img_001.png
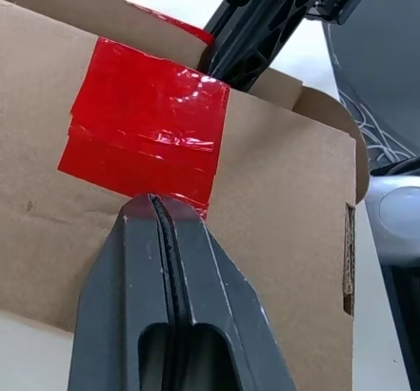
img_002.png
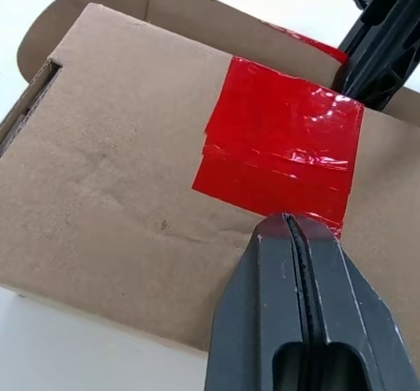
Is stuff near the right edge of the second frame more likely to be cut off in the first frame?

no

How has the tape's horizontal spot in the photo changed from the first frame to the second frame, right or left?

right

